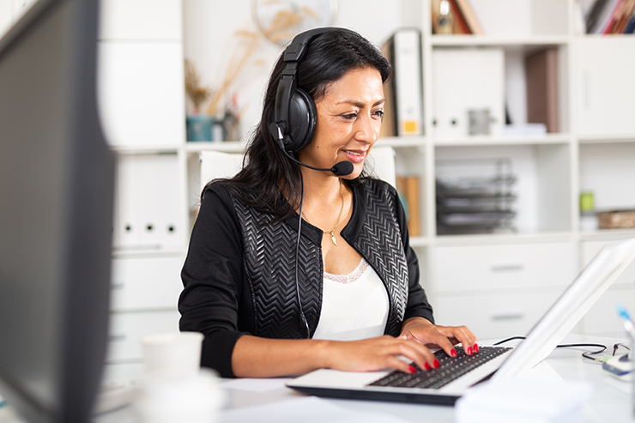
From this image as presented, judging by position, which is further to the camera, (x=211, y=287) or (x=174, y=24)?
(x=174, y=24)

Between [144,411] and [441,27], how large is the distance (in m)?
2.24

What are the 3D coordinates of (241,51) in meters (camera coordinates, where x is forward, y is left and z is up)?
(2.45, 0.36, 0.75)

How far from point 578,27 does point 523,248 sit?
1.03 metres

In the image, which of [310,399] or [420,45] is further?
[420,45]

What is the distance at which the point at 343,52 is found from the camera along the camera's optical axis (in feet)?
3.97

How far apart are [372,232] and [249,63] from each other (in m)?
1.45

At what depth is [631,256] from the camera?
0.71 meters

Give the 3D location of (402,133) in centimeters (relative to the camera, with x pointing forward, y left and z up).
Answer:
(230, -37, 34)

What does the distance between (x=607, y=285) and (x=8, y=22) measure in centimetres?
83

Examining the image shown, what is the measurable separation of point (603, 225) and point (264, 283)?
1.91 meters

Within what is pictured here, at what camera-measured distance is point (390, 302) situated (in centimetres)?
122

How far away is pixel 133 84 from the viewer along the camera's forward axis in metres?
2.19

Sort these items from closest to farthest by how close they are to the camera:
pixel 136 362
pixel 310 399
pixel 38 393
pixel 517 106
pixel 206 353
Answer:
pixel 38 393 → pixel 310 399 → pixel 206 353 → pixel 136 362 → pixel 517 106

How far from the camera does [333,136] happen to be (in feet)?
4.01

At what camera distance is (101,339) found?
353 mm

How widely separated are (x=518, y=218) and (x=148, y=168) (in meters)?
1.79

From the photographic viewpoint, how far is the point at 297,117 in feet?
3.84

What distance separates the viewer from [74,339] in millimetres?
337

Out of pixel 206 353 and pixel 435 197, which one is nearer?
pixel 206 353

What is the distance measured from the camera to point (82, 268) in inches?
13.4

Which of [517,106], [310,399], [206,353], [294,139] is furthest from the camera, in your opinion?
[517,106]

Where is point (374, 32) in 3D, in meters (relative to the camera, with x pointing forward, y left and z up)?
(2.54, -0.28, 0.87)
